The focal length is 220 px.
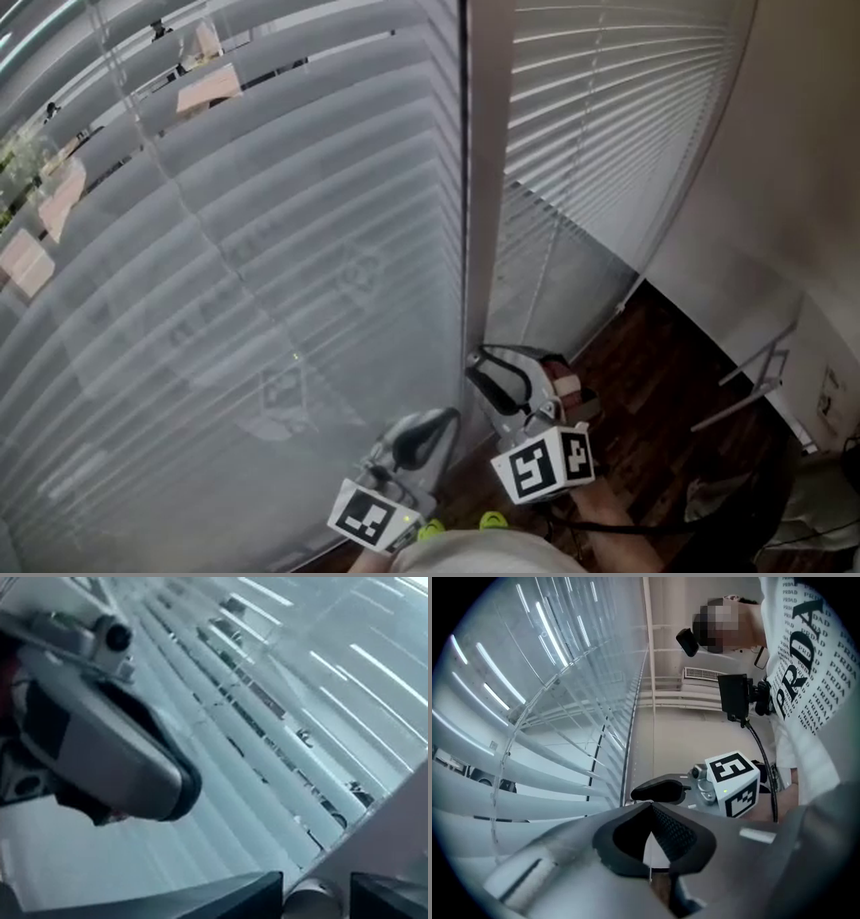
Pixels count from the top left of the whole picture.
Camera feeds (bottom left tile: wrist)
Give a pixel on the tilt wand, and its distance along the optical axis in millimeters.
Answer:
(313,915), 82 millimeters

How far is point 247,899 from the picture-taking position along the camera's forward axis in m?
0.073

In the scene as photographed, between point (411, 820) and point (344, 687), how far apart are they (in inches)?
4.47

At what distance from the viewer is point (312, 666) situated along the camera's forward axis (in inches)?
6.69

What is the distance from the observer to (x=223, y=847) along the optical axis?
0.607 feet

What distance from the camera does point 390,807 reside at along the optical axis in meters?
0.088

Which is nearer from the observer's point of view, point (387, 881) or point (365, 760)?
point (387, 881)

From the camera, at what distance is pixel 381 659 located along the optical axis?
0.442 feet

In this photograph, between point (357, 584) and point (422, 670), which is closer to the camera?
point (422, 670)

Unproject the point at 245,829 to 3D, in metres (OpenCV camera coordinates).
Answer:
(0.023, 0.067, 0.176)

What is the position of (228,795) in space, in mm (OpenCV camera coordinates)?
(11, 41, 193)

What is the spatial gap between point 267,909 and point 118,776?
81mm

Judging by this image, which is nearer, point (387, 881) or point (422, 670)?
point (387, 881)

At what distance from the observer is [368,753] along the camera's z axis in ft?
0.424

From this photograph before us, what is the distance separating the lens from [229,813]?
188 mm

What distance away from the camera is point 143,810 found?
86 millimetres

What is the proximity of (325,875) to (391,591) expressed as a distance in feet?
0.810

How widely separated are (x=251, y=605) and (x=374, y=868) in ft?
0.892
